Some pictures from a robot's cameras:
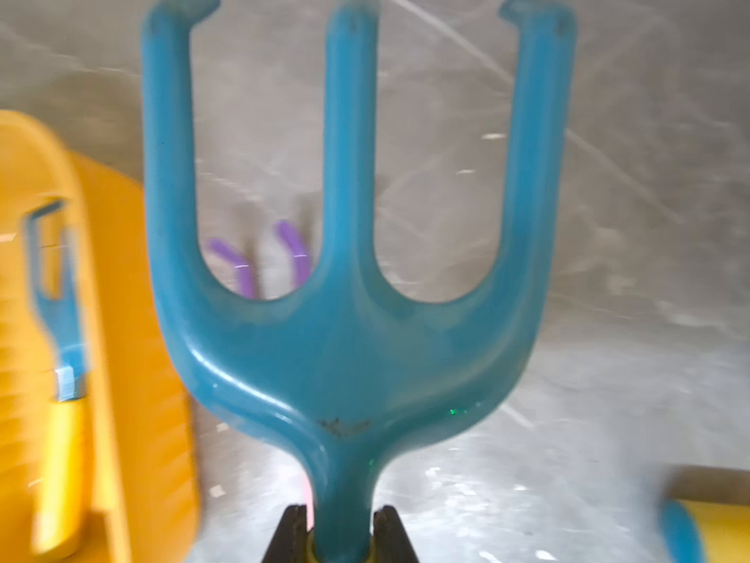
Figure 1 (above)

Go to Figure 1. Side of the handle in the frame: left.
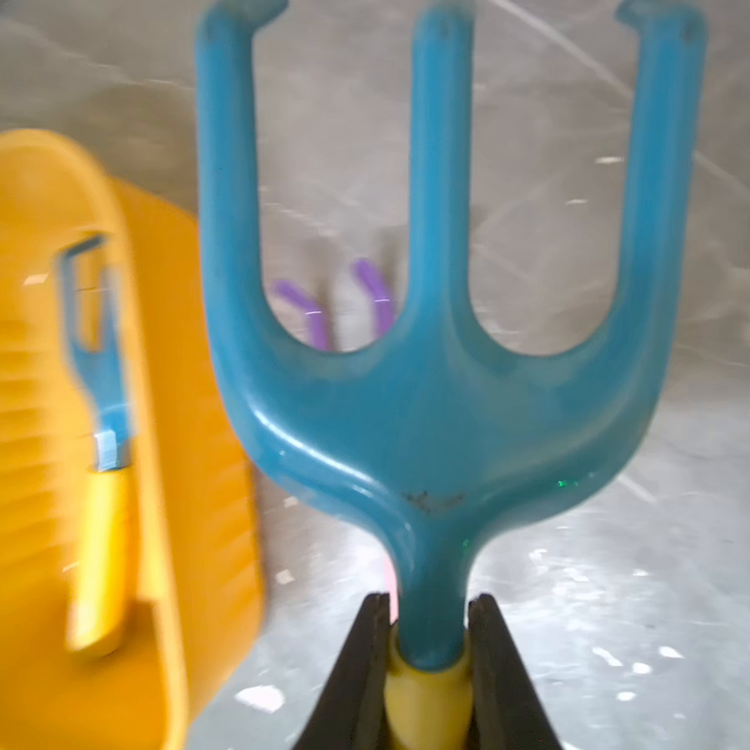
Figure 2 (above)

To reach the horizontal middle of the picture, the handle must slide right.
